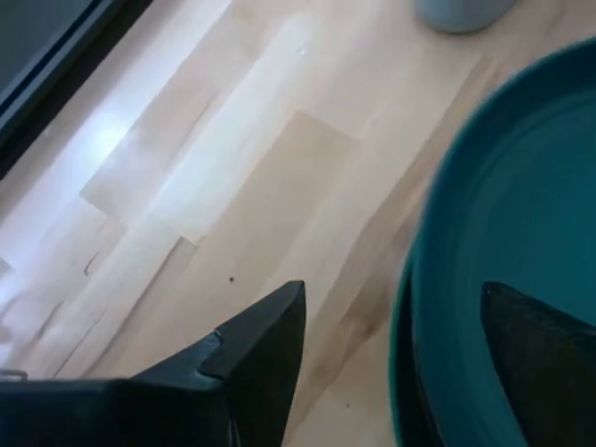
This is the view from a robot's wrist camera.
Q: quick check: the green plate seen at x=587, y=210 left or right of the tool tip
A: right
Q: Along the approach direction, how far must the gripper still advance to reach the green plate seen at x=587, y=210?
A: approx. 0.054 m
